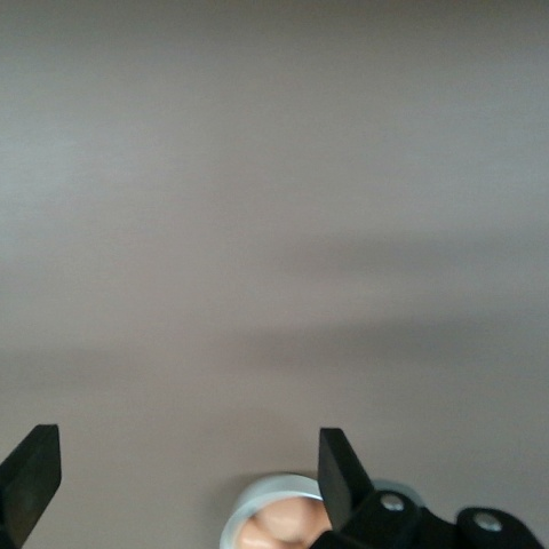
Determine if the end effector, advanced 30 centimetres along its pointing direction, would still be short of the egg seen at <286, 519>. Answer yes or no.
No

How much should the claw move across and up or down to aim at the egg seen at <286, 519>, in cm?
right by 6.5 and down by 16.3

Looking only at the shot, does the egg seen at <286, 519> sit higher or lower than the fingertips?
Lower

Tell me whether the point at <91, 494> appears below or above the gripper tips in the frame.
Below

